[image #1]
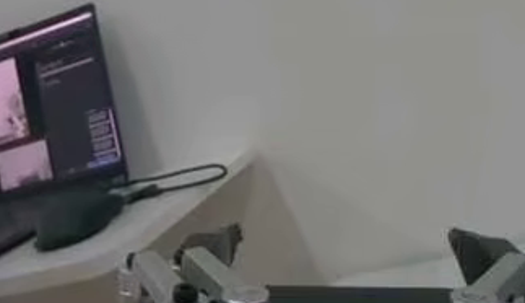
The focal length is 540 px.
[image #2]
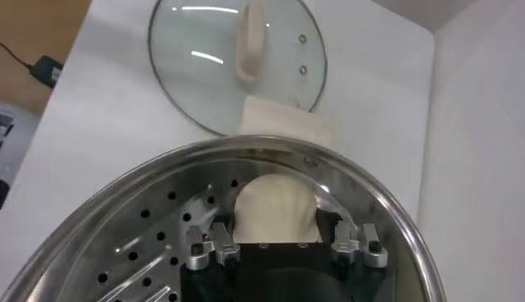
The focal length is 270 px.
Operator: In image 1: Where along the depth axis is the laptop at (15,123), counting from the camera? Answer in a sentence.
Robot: The photo places the laptop at (15,123) at a depth of 86.9 cm.
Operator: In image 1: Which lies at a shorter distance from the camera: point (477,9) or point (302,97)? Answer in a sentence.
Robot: Between point (477,9) and point (302,97), the one closer to the camera is point (477,9).
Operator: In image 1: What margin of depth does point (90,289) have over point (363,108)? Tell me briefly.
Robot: The extra depth of point (90,289) over point (363,108) is 22.0 cm.
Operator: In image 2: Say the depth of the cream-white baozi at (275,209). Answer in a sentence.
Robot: The range from the camera to the cream-white baozi at (275,209) is 23.3 cm.
